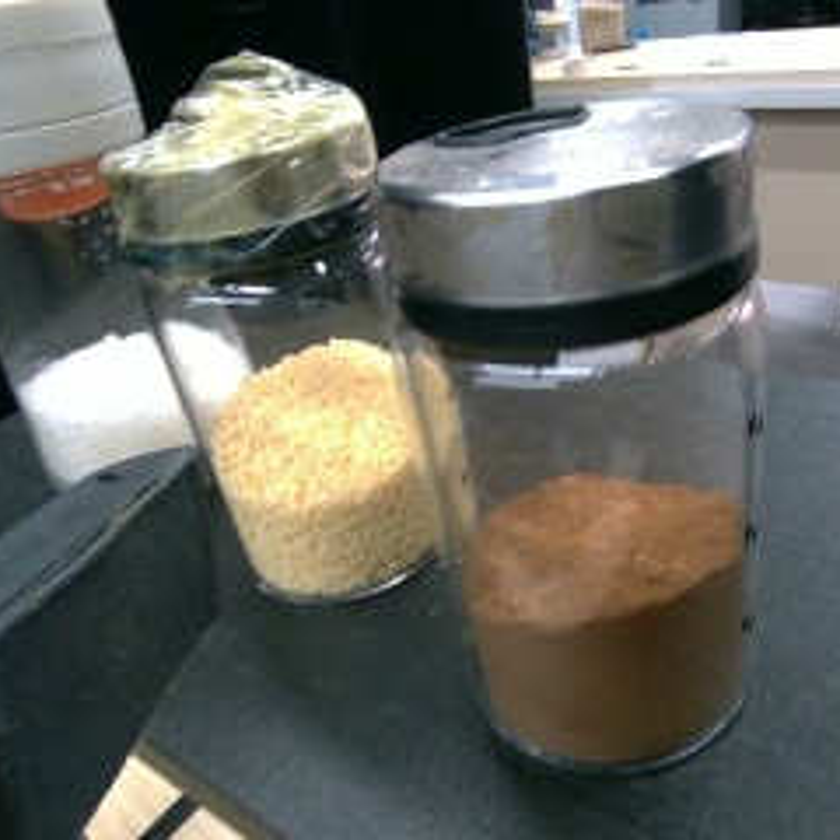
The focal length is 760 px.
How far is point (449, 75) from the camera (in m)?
1.330
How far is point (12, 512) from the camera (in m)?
0.244
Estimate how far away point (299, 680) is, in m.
0.168
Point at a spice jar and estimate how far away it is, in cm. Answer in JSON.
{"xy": [568, 218], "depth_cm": 9.0}
